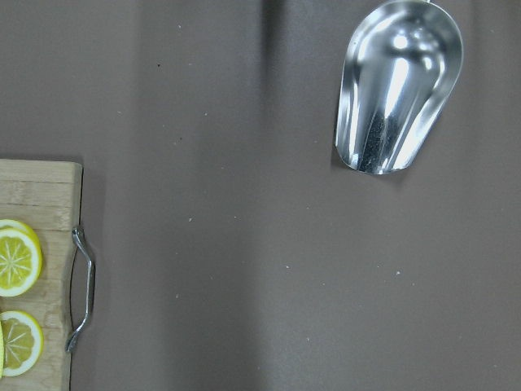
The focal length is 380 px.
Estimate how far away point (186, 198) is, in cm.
36.5
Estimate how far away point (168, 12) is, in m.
0.37
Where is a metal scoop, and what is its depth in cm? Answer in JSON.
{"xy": [404, 56], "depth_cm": 33.3}
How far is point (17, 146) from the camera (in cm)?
37.5
